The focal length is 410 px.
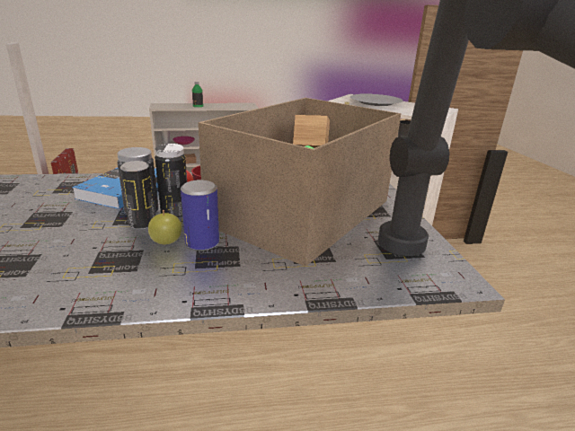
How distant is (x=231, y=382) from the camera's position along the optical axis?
1536 mm

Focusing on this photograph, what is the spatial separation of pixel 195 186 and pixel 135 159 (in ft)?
0.573

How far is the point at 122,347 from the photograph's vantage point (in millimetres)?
1672

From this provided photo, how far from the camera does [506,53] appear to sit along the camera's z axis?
2132 millimetres

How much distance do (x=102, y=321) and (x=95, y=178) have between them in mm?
519

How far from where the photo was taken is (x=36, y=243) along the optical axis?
2.543 feet

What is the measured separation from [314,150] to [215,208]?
22.7cm

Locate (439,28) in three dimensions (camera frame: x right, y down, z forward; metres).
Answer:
(0.230, -0.283, 0.614)

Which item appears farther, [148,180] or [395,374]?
[395,374]

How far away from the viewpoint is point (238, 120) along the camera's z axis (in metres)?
0.861

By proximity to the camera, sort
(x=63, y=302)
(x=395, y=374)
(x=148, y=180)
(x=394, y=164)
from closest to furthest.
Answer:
(x=63, y=302), (x=394, y=164), (x=148, y=180), (x=395, y=374)

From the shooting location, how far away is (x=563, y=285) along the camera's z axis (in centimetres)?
220.6

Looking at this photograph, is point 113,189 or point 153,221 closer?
point 153,221

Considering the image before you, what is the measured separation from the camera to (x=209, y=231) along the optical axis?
29.98 inches

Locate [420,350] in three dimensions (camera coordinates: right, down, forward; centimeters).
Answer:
(56.6, 57.3, 172.4)

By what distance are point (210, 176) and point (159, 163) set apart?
119 millimetres

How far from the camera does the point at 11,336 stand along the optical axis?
0.570m

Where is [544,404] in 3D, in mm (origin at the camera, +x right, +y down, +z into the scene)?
(952, 700, 1504)

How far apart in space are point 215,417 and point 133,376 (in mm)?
374

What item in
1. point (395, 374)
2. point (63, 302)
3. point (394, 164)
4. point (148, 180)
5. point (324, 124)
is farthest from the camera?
point (395, 374)

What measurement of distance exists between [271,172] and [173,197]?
26.8cm

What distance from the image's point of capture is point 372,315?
654 mm
